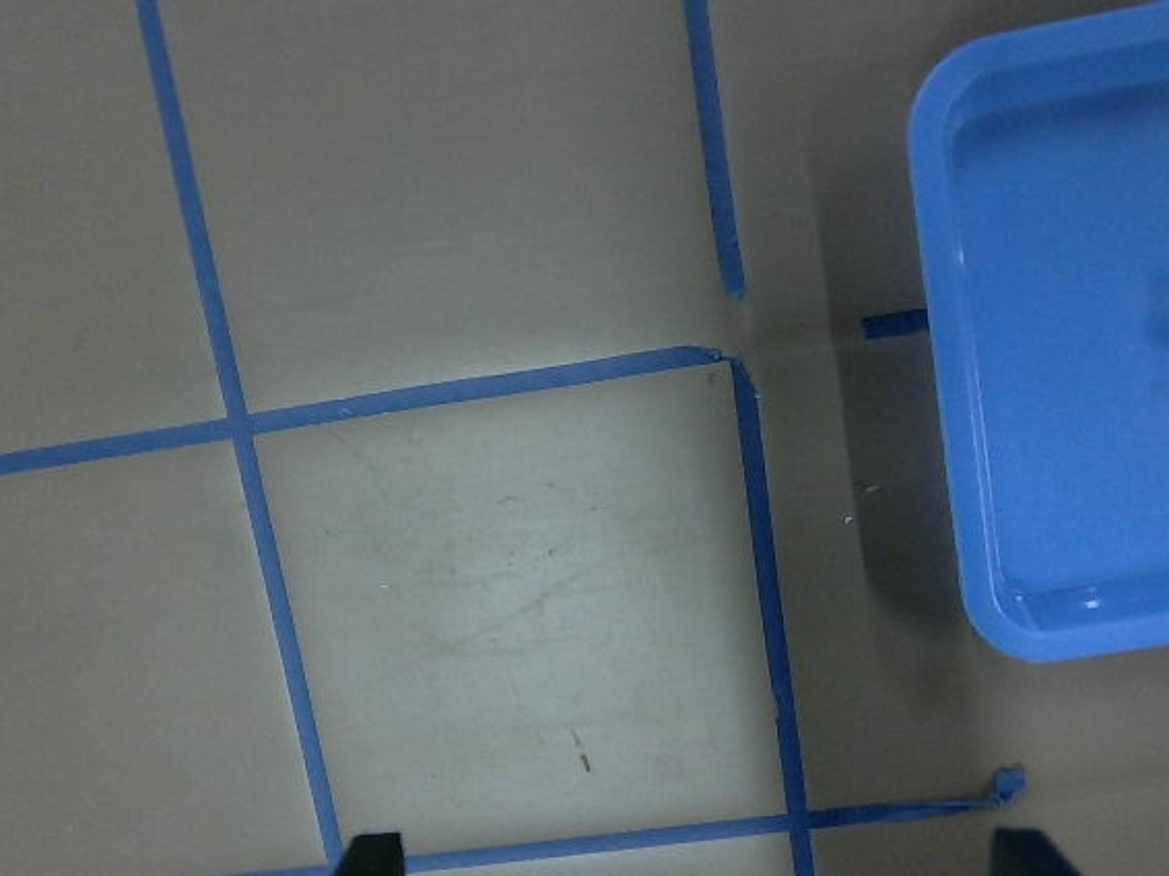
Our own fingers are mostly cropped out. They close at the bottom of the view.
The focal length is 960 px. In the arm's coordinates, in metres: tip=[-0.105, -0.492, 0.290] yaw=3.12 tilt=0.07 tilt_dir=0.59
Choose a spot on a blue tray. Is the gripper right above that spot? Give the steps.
Blue tray: at (1097, 155)
Going straight down, the gripper lands at: (692, 524)
Offset right in the image ≈ 0.177 m
Offset up in the image ≈ 0.162 m
Image right, in the arm's axes = (cos(yaw), sin(yaw)) = (cos(3.12), sin(3.12)) = (-1.000, 0.022)
Image up, in the arm's axes = (-sin(yaw), cos(yaw)) = (-0.022, -1.000)
Move = offset right × image right + offset up × image up = 0.177 × (-1.000, 0.022) + 0.162 × (-0.022, -1.000) = (-0.181, -0.158) m
Goal = tip + move = (-0.105, -0.492) + (-0.181, -0.158) = (-0.286, -0.650) m
Distance to move = √((-0.181)² + (-0.158)²) = 0.240 m
Lined up (within 0.02 m)? 0.240 ≥ 0.02, so no
